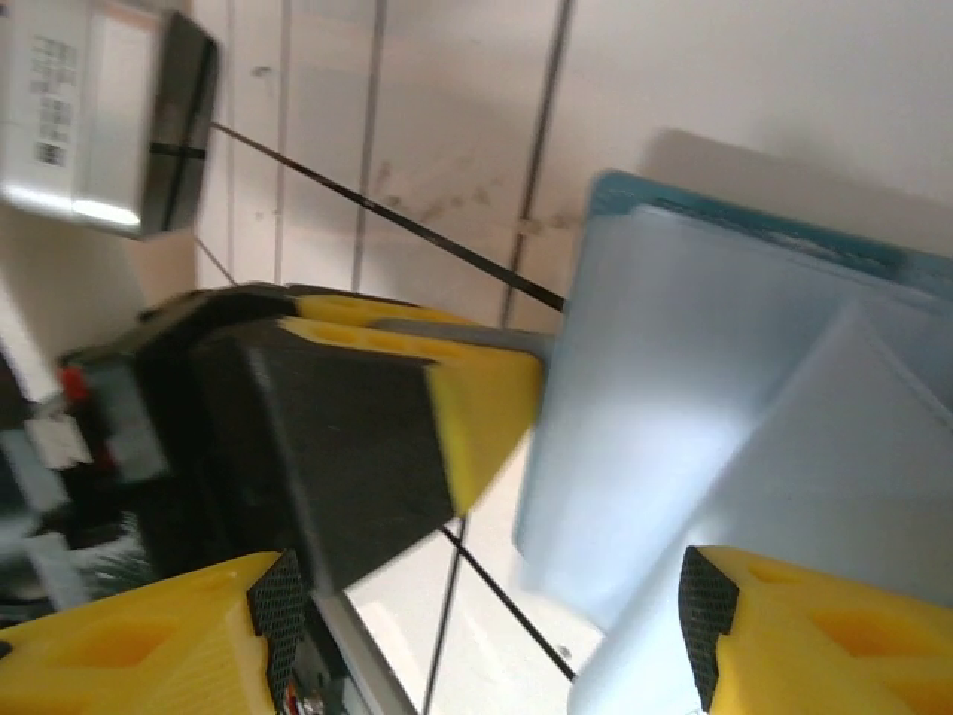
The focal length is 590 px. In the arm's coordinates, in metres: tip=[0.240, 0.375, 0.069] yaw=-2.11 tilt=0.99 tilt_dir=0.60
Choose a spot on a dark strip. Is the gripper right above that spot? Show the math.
Dark strip: at (541, 294)
Going straight down, the gripper lands at: (684, 510)
Offset right in the image ≈ -0.051 m
Offset up in the image ≈ 0.045 m
Image right, in the arm's axes = (cos(yaw), sin(yaw)) = (cos(-2.11), sin(-2.11)) = (-0.513, -0.858)
Image up, in the arm's axes = (-sin(yaw), cos(yaw)) = (0.858, -0.513)
Move = offset right * image right + offset up * image up = -0.051 * (-0.513, -0.858) + 0.045 * (0.858, -0.513) = (0.065, 0.021) m
New position = tip + move = (0.240, 0.375) + (0.065, 0.021) = (0.305, 0.396) m
Distance to move = sqrt(0.065^2 + 0.021^2) = 0.068 m
Lined up (within 0.02 m)? 0.068 >= 0.02, so no
